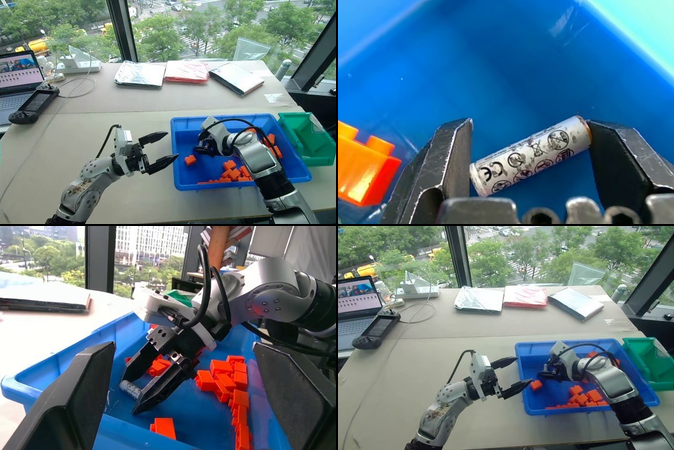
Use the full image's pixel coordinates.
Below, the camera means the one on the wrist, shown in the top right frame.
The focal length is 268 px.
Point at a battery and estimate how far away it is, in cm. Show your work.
Position in the image: (529, 154)
Endpoints: (473, 183), (588, 128)
Span in pixels = sqrt((588 - 473)**2 + (183 - 128)**2) = 127 px
Actual span ~ 5.0 cm
Distance from the camera = focal length * actual span / span in pixels = 268 * 5.0 / 127 = 10.6 cm
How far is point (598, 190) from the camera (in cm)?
10.2
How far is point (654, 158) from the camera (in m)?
0.071
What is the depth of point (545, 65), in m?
0.120
